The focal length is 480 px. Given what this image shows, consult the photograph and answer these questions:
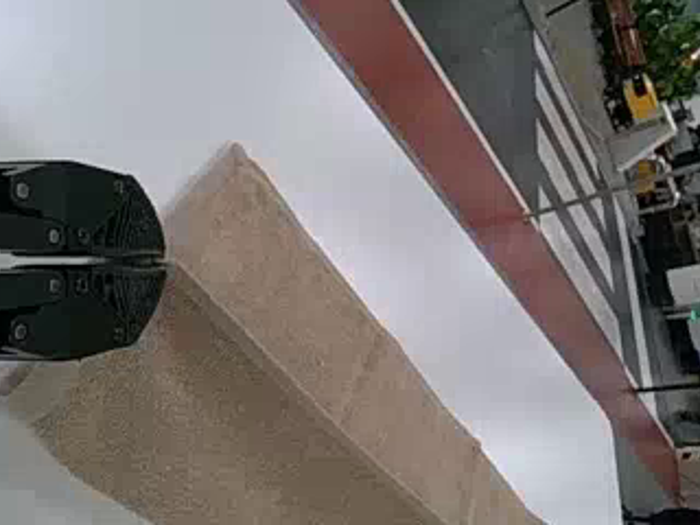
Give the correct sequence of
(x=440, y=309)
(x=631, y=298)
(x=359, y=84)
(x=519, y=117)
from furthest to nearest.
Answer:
(x=631, y=298)
(x=519, y=117)
(x=359, y=84)
(x=440, y=309)

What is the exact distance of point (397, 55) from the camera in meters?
2.547

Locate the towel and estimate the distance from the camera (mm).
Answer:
[276,272], 342 mm

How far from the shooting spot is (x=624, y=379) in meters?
4.898

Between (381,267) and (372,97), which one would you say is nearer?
(381,267)

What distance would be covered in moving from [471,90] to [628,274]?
15.327 ft

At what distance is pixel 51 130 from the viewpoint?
9.53 inches

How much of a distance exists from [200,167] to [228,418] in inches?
6.44

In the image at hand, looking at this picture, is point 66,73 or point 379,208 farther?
point 379,208

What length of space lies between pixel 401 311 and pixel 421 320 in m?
0.036

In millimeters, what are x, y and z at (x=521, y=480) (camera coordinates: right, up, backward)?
(206, -262, -580)

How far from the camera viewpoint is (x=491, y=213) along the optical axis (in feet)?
10.126

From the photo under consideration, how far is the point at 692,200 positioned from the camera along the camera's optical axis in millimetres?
9009

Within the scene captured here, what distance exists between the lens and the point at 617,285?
585.5 centimetres

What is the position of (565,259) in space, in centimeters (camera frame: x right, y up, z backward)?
(188.5, 3.0, -425.7)

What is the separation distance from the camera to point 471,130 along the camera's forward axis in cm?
318.1

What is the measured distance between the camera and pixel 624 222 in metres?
7.582

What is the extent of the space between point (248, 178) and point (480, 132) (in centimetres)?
322.6
